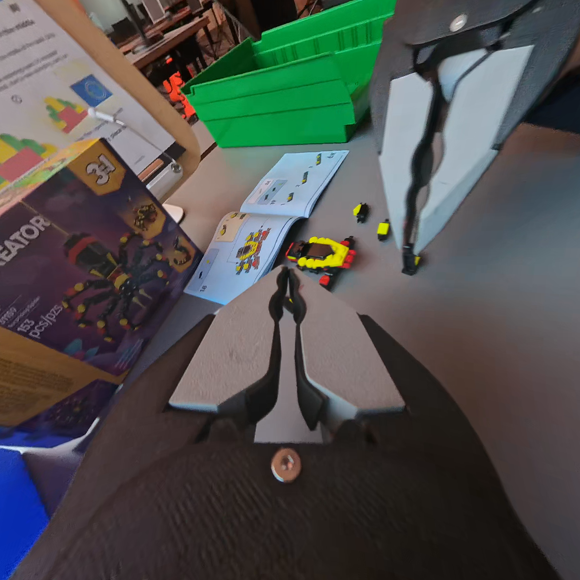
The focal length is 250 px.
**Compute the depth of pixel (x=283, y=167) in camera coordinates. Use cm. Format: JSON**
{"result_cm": 35.9}

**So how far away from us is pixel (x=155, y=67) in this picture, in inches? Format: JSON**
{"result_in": 61.0}

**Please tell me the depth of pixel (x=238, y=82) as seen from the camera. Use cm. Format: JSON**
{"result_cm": 34.0}

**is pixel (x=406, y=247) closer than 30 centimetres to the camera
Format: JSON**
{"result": true}

